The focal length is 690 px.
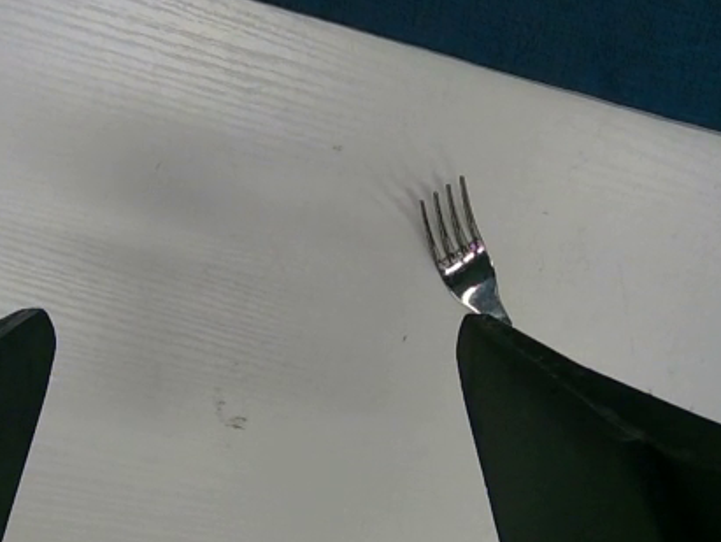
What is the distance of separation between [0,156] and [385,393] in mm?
195

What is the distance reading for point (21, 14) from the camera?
0.244m

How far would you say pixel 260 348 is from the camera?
0.988 feet

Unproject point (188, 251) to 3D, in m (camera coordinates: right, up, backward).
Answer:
(-0.072, 0.008, -0.282)

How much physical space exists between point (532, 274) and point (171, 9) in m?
0.197

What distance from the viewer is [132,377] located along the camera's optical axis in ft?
0.948

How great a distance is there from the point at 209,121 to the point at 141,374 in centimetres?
11.2

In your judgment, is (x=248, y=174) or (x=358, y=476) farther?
(x=358, y=476)

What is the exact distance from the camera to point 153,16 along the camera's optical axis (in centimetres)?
25.7

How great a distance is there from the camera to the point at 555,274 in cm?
33.1

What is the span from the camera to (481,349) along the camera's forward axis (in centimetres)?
13.7

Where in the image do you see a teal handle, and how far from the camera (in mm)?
(460, 248), 314 mm

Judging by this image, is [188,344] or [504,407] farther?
[188,344]

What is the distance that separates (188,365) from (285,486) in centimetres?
7.6

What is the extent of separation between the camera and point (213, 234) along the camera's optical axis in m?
0.283

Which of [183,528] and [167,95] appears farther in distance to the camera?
[183,528]

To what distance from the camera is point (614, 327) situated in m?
0.346

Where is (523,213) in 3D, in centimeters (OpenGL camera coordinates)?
(7.3, 2.6, -31.9)
